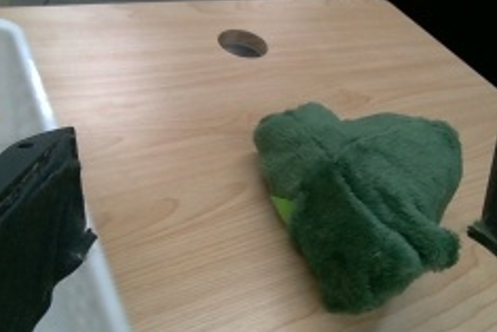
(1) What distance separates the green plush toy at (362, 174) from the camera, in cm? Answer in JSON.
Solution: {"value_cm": 24.6}
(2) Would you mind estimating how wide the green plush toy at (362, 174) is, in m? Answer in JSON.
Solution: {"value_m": 0.110}
